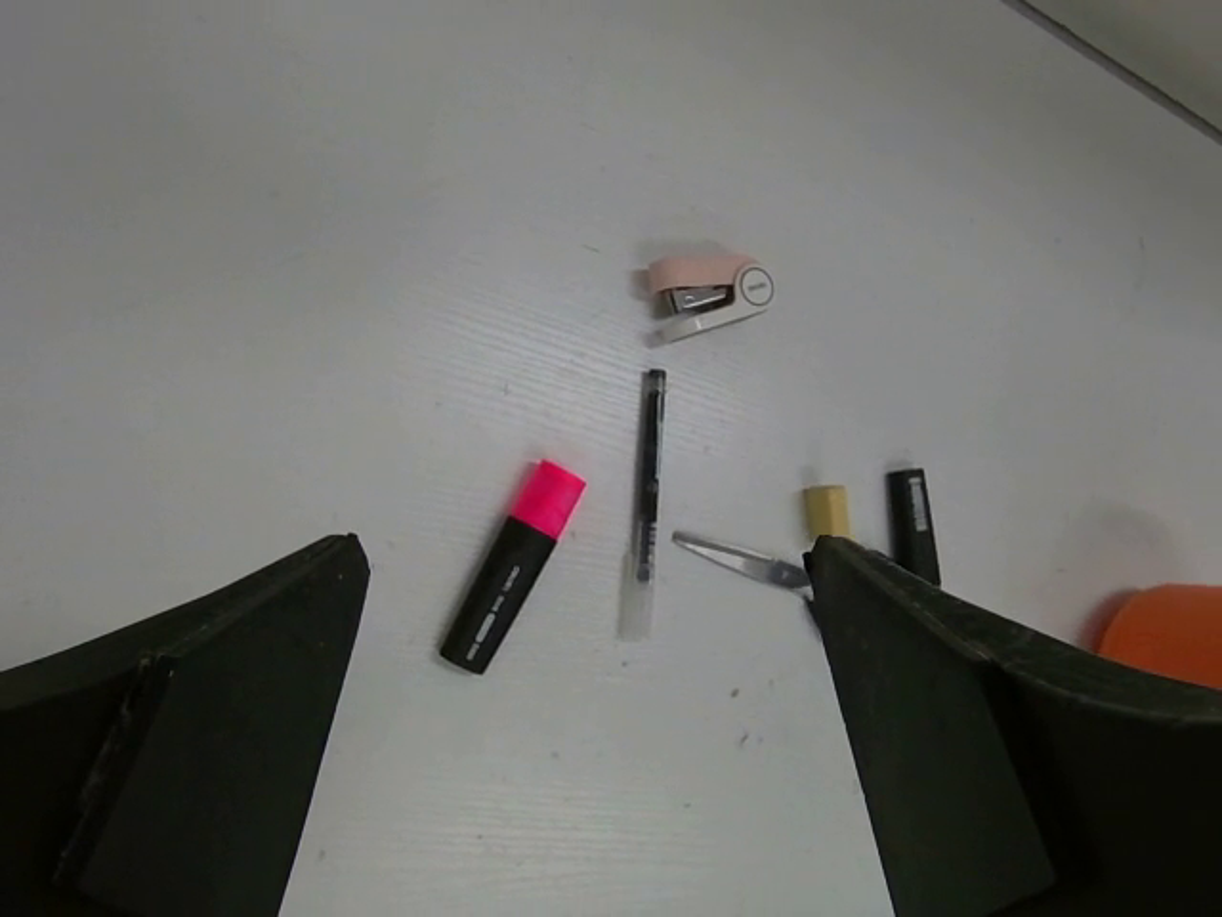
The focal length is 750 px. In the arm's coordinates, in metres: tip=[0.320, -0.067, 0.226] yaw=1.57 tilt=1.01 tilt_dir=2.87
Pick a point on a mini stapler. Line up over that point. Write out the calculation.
Mini stapler: pixel (715, 291)
Spot straight below the gripper: (420, 533)
Error right in the picture: about 0.147 m
Error up in the picture: about 0.125 m
Picture right, in the arm's axes = (cos(yaw), sin(yaw)) = (cos(1.57), sin(1.57)) = (0.001, 1.000)
Picture up, in the arm's axes = (-sin(yaw), cos(yaw)) = (-1.000, 0.001)
Move = error right * picture right + error up * picture up = 0.147 * (0.001, 1.000) + 0.125 * (-1.000, 0.001) = (-0.125, 0.147) m
Target = tip + move = (0.320, -0.067) + (-0.125, 0.147) = (0.195, 0.080) m
Distance to move = sqrt((-0.125)^2 + 0.147^2) = 0.193 m
Already lined up (within 0.02 m)? 0.193 >= 0.02, so no
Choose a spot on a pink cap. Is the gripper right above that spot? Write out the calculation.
Pink cap: pixel (545, 505)
Spot straight below the gripper: (420, 533)
Error right in the picture: about 0.056 m
Error up in the picture: about 0.013 m
Picture right, in the arm's axes = (cos(yaw), sin(yaw)) = (cos(1.57), sin(1.57)) = (0.001, 1.000)
Picture up, in the arm's axes = (-sin(yaw), cos(yaw)) = (-1.000, 0.001)
Move = error right * picture right + error up * picture up = 0.056 * (0.001, 1.000) + 0.013 * (-1.000, 0.001) = (-0.013, 0.056) m
Target = tip + move = (0.320, -0.067) + (-0.013, 0.056) = (0.307, -0.011) m
Distance to move = sqrt((-0.013)^2 + 0.056^2) = 0.057 m
Lined up (within 0.02 m)? 0.057 >= 0.02, so no
